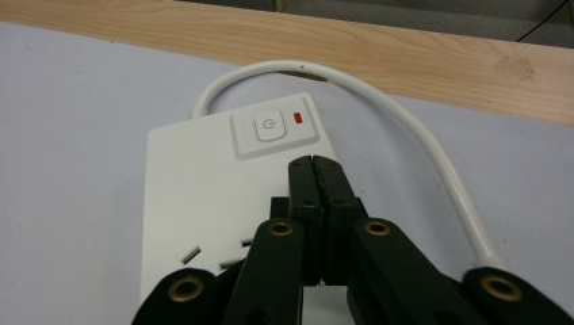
I'm trying to tell which is farther from the camera, the spot at (458, 85) or the spot at (493, 121).
spot at (458, 85)
I'm trying to tell which is farther from the camera, the spot at (414, 12) or the spot at (153, 34).
spot at (414, 12)
I'm trying to tell which is farther from the camera, the spot at (382, 186) or the spot at (566, 110).
spot at (566, 110)
Camera-to-spot at (355, 102) range (mm)? Roughly is fine. Leave out the unit.
175
